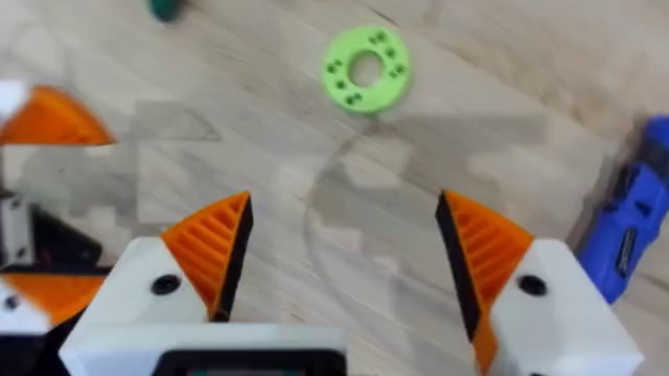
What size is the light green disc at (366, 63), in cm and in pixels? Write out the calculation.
Real size ~ 8.6 cm
Endpoints: (366, 26), (366, 113)
Size in the image = 113 - 26 = 87 px
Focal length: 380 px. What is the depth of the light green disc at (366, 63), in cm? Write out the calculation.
Distance = focal length * real size / size in the image = 380 * 8.6 / 87 = 37.6 cm
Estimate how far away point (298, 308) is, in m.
0.441
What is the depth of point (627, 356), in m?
0.100
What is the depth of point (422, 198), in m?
0.412
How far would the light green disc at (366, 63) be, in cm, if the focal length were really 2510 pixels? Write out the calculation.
Distance = focal length * real size / size in the image = 2510 * 8.6 / 87 = 248.1 cm
